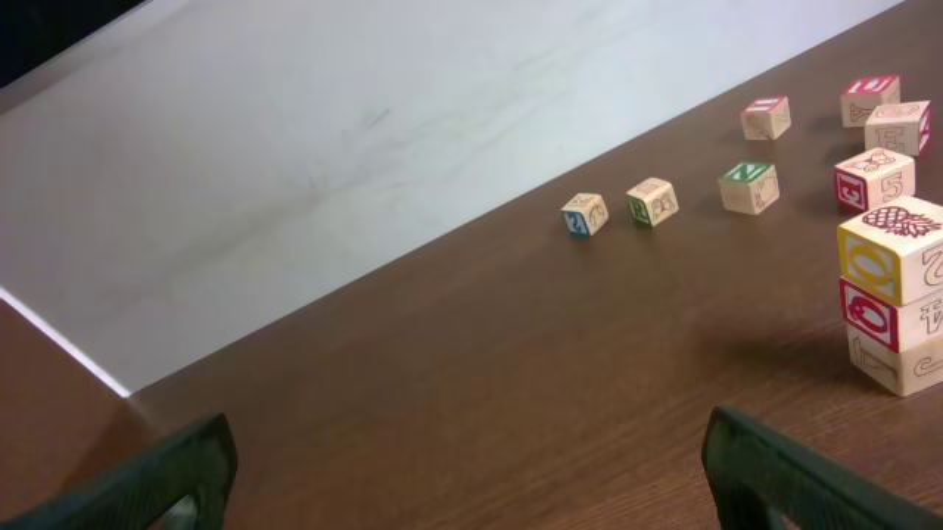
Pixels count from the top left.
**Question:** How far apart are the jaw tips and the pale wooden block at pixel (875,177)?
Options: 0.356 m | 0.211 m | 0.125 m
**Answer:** 0.356 m

